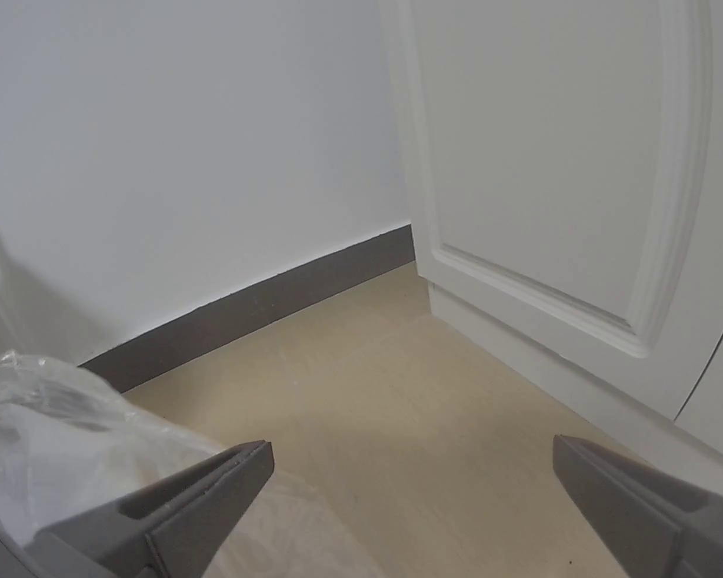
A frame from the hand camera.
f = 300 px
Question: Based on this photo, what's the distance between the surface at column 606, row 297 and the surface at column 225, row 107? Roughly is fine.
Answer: 60 centimetres

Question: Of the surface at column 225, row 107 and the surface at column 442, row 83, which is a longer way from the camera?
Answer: The surface at column 225, row 107

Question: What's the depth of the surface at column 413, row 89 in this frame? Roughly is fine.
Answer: 32 centimetres

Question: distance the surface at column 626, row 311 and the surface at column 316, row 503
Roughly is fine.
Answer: 36 centimetres

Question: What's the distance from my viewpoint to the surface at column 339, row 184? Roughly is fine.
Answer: 60 centimetres

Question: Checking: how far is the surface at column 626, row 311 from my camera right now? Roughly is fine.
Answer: 19 centimetres

